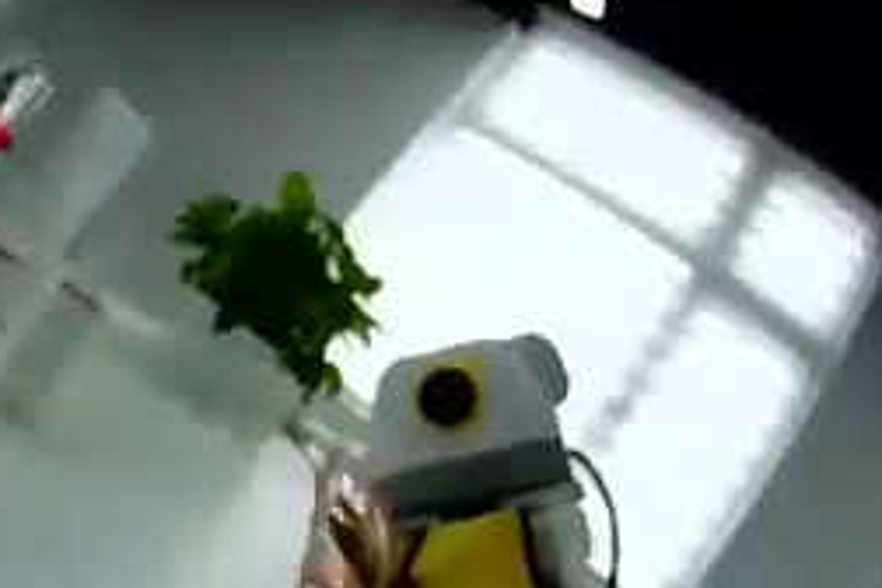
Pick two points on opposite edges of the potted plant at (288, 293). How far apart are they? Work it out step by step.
True size ~ 32.1 cm
Endpoints: (225, 197), (338, 370)
Size in the image = sqrt((338 - 225)**2 + (370 - 197)**2) = 207 px
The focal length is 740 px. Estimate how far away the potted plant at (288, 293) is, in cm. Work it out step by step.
Distance = focal length * true size / size in the image = 740 * 32.1 / 207 = 114.8 cm
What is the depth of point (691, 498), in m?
2.267
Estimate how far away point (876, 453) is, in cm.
214.3
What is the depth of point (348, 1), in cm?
290.0
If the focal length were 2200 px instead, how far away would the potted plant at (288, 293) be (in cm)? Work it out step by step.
Distance = focal length * true size / size in the image = 2200 * 32.1 / 207 = 341.2 cm
